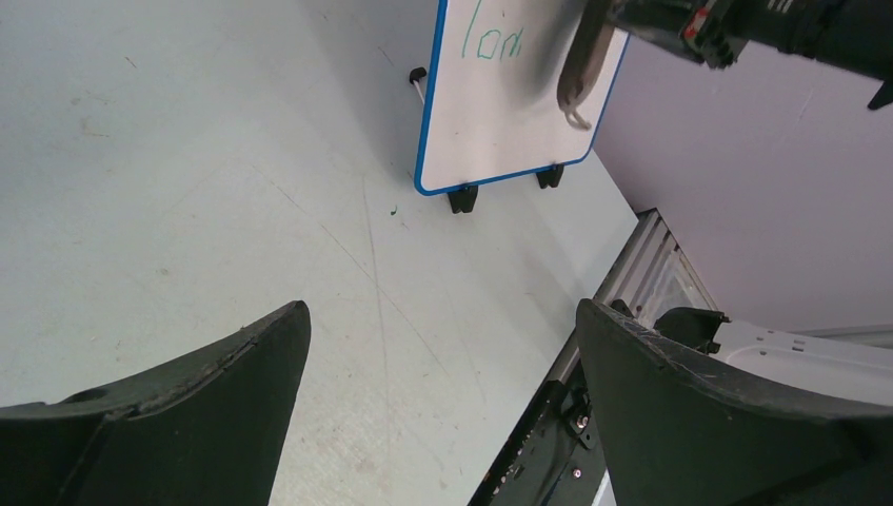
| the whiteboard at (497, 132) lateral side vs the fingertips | Right |
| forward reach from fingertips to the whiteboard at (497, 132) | 12.4 in |
